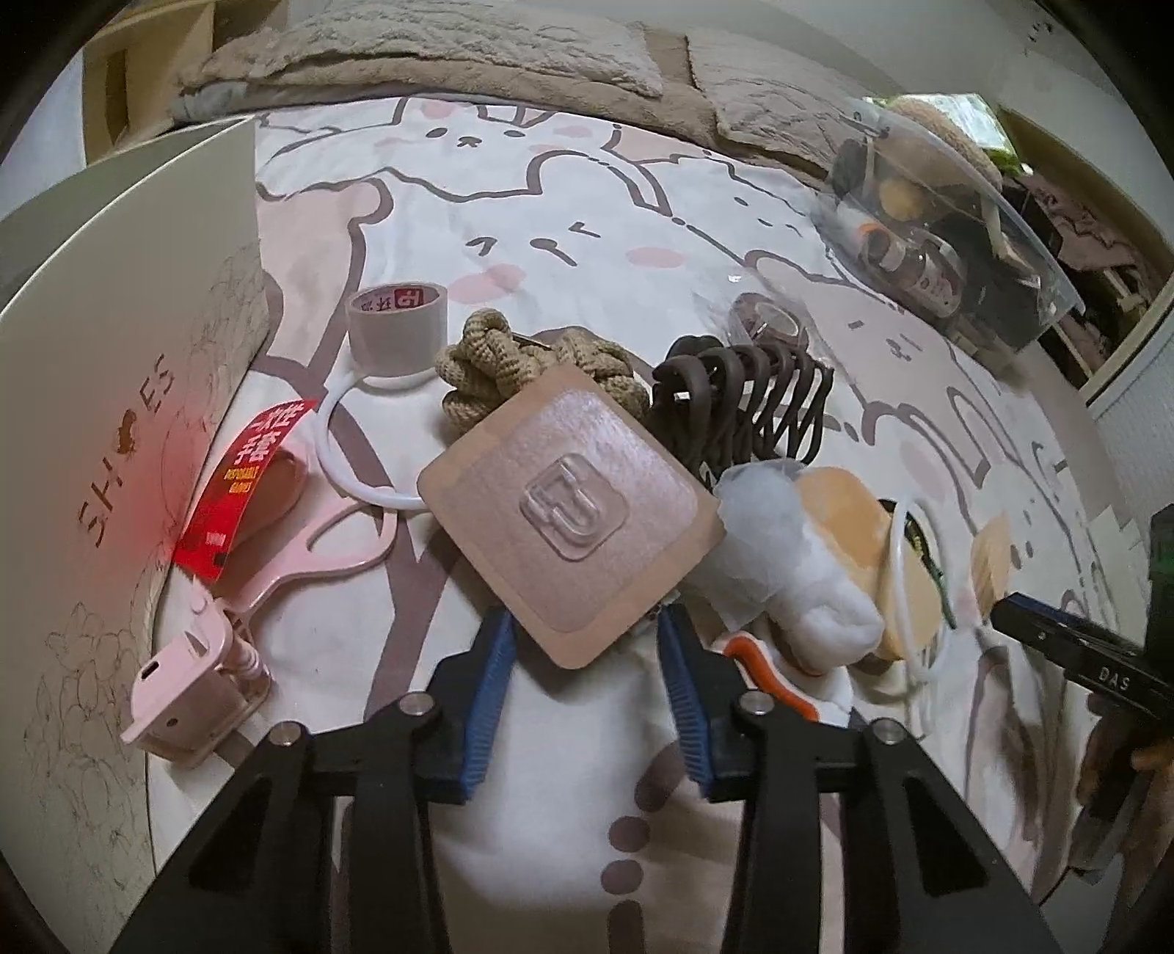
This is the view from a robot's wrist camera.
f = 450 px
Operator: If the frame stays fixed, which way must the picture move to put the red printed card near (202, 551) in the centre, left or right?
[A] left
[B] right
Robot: [B]
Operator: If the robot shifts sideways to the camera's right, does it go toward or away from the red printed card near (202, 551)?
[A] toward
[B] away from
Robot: [B]
